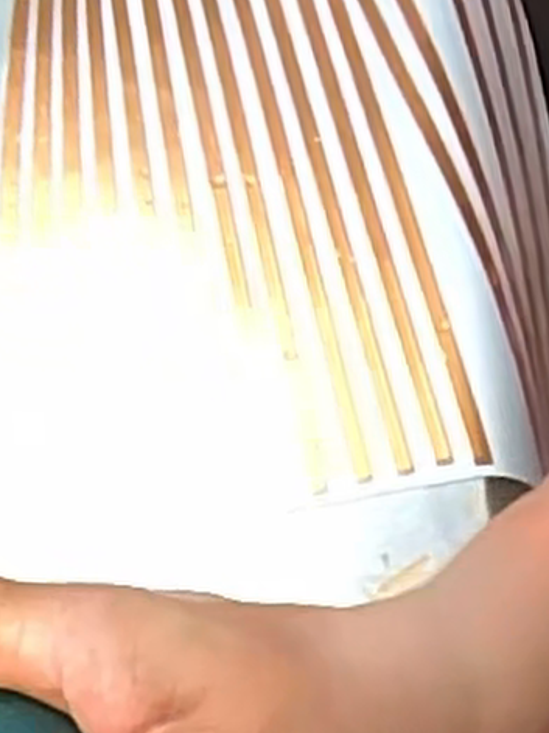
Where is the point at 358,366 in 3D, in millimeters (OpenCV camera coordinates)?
(26, 0, 396)

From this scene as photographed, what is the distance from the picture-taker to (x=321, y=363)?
1.309 feet

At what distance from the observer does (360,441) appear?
38.1cm

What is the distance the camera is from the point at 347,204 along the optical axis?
43.2cm

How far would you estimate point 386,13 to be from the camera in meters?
0.498

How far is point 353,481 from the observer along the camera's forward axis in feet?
1.217

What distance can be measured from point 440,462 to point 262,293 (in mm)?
87

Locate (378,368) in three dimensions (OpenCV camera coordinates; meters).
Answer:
(0.032, 0.000, 0.394)

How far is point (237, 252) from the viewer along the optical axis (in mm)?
426

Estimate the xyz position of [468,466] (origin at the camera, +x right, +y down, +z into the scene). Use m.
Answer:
(0.057, 0.029, 0.373)

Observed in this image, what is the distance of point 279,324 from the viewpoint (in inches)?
16.14

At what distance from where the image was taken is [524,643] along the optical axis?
25.1cm

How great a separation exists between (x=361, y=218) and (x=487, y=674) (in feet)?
0.680

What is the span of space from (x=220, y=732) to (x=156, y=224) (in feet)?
0.806

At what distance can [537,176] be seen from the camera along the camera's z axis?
51.2 cm
